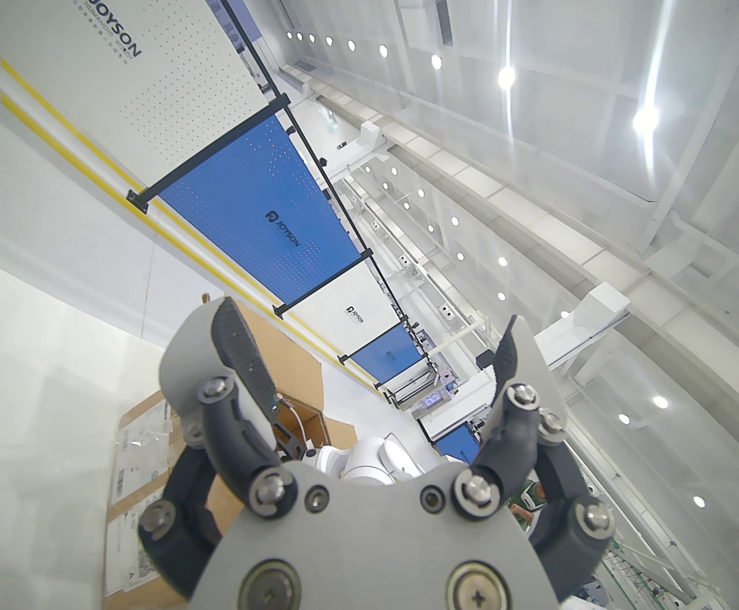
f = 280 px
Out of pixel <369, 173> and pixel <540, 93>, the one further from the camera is pixel <369, 173>.
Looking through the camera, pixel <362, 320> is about 3.6 m away.
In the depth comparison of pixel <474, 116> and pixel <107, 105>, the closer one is pixel <107, 105>.
